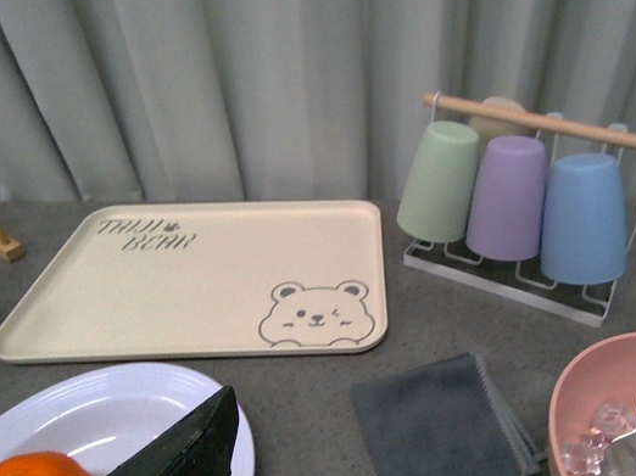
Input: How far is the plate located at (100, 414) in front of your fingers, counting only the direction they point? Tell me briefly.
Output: 21.5 centimeters.
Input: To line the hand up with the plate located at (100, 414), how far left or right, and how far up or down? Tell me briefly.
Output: It needs 24.7 centimeters left and 21.8 centimeters down.
